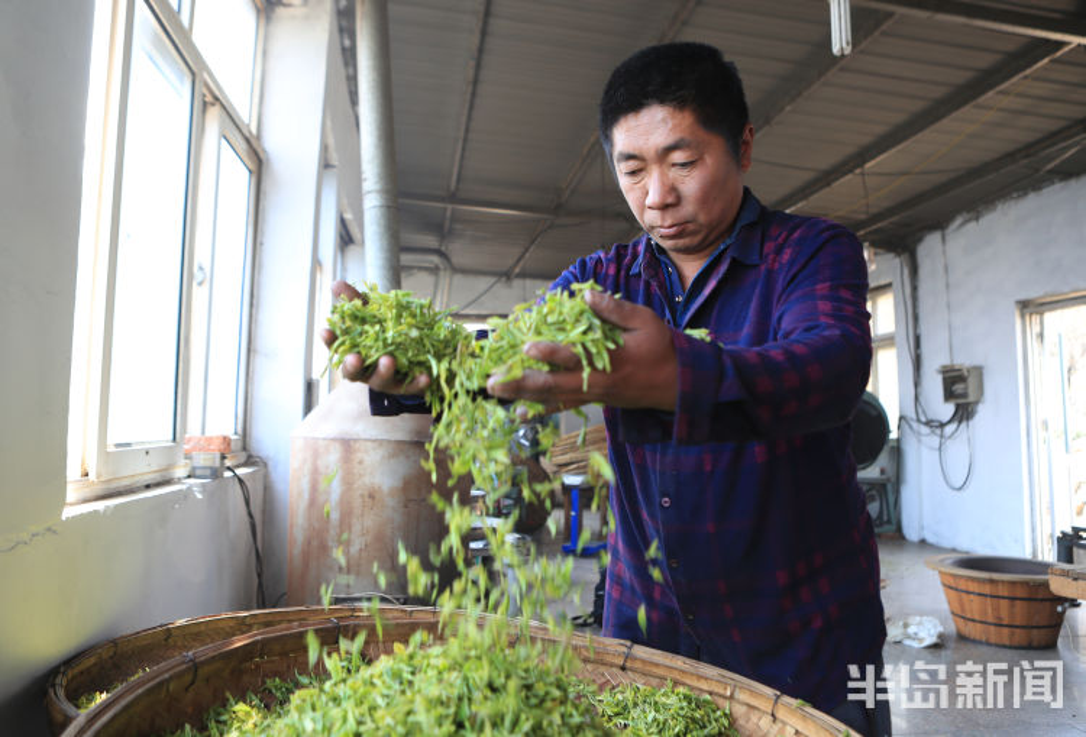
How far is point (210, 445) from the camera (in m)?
3.617
